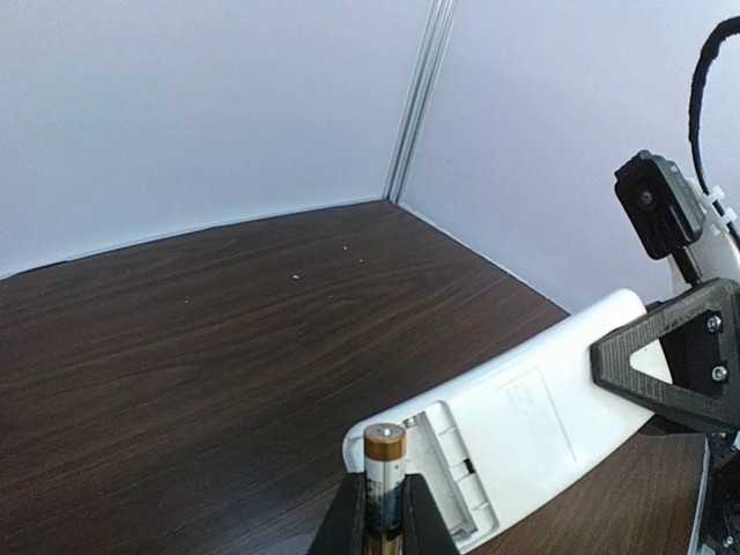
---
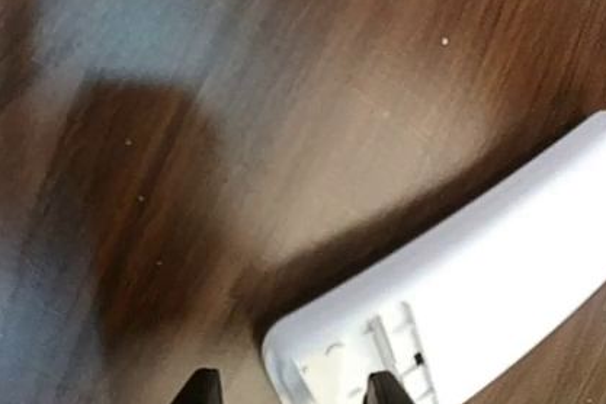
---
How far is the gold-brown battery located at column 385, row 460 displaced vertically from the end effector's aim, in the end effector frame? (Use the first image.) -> up 0.7 inches
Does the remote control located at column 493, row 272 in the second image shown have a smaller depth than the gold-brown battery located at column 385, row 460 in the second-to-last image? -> no
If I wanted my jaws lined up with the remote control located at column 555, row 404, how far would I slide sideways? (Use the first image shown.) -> right 2.2 inches
